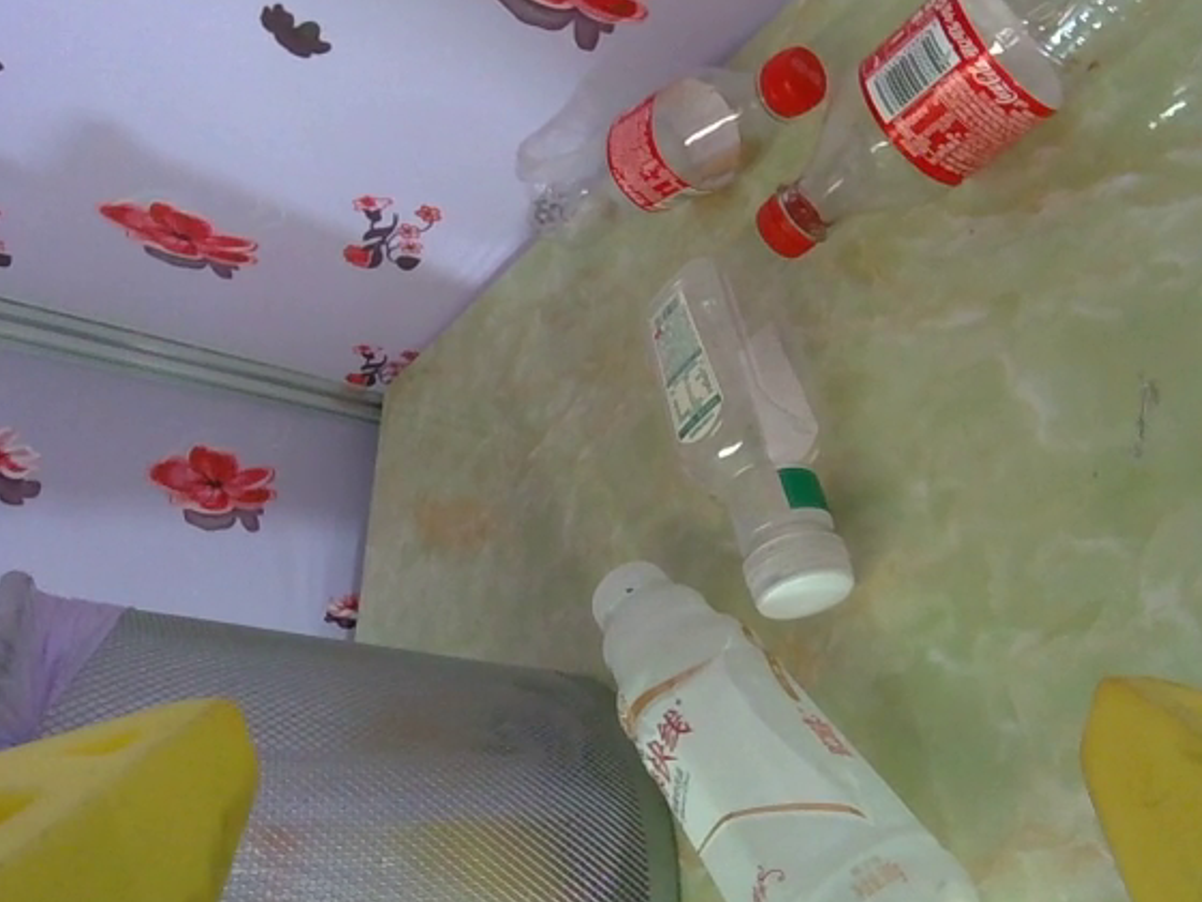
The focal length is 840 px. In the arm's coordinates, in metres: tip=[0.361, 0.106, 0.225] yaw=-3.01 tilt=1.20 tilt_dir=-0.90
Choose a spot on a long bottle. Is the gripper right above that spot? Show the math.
Long bottle: at (954, 76)
Going straight down, the gripper lands: right of the image
Offset right in the image ≈ -0.019 m
Offset up in the image ≈ 0.222 m
Image right, in the arm's axes = (cos(yaw), sin(yaw)) = (cos(-3.01), sin(-3.01)) = (-0.991, -0.131)
Image up, in the arm's axes = (-sin(yaw), cos(yaw)) = (0.131, -0.991)
Move = offset right × image right + offset up × image up = -0.019 × (-0.991, -0.131) + 0.222 × (0.131, -0.991) = (0.048, -0.218) m
New position = tip + move = (0.361, 0.106) + (0.048, -0.218) = (0.409, -0.112) m
Distance to move = √(0.048² + (-0.218)²) = 0.223 m
Lined up (within 0.02 m)? 0.223 ≥ 0.02, so no
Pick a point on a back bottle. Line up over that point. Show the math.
Back bottle: at (677, 132)
Going straight down, the gripper lands: right of the image
Offset right in the image ≈ -0.169 m
Offset up in the image ≈ 0.321 m
Image right, in the arm's axes = (cos(yaw), sin(yaw)) = (cos(-3.01), sin(-3.01)) = (-0.991, -0.131)
Image up, in the arm's axes = (-sin(yaw), cos(yaw)) = (0.131, -0.991)
Move = offset right × image right + offset up × image up = -0.169 × (-0.991, -0.131) + 0.321 × (0.131, -0.991) = (0.210, -0.296) m
New position = tip + move = (0.361, 0.106) + (0.210, -0.296) = (0.571, -0.190) m
Distance to move = √(0.210² + (-0.296)²) = 0.363 m
Already lined up (within 0.02 m)? 0.363 ≥ 0.02, so no
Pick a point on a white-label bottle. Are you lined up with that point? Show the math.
White-label bottle: at (741, 754)
Going straight down, the gripper lands: right of the image
Offset right in the image ≈ -0.154 m
Offset up in the image ≈ 0.016 m
Image right, in the arm's axes = (cos(yaw), sin(yaw)) = (cos(-3.01), sin(-3.01)) = (-0.991, -0.131)
Image up, in the arm's axes = (-sin(yaw), cos(yaw)) = (0.131, -0.991)
Move = offset right × image right + offset up × image up = -0.154 × (-0.991, -0.131) + 0.016 × (0.131, -0.991) = (0.155, 0.004) m
New position = tip + move = (0.361, 0.106) + (0.155, 0.004) = (0.516, 0.110) m
Distance to move = √(0.155² + 0.004²) = 0.155 m
Lined up (within 0.02 m)? 0.155 ≥ 0.02, so no
